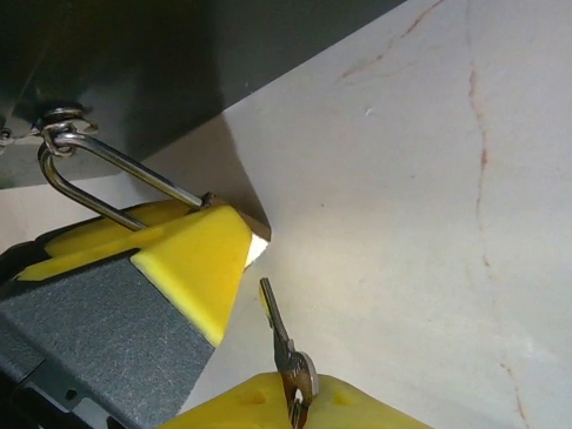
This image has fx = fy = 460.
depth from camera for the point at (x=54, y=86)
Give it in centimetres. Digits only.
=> 10.4
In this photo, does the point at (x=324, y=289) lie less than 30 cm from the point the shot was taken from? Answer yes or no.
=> Yes
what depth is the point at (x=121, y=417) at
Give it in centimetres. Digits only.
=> 12.5
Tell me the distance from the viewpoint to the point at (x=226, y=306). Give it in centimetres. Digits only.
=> 13.3
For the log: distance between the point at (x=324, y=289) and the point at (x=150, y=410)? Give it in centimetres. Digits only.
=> 6.2
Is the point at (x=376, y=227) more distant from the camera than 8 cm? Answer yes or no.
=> Yes
